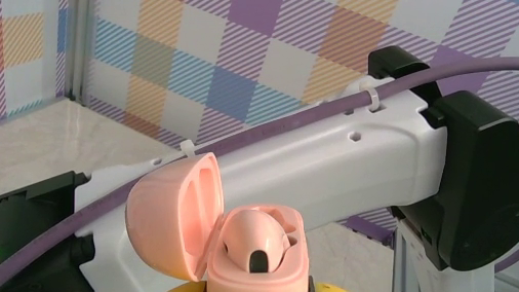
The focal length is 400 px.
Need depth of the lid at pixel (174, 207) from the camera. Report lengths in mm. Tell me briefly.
The lid at pixel (174, 207) is at a depth of 88 mm.

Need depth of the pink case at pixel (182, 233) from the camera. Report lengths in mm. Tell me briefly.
The pink case at pixel (182, 233) is at a depth of 88 mm.

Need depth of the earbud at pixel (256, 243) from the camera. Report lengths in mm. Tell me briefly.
The earbud at pixel (256, 243) is at a depth of 78 mm.

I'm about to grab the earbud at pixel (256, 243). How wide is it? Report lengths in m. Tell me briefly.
The width of the earbud at pixel (256, 243) is 0.014 m.

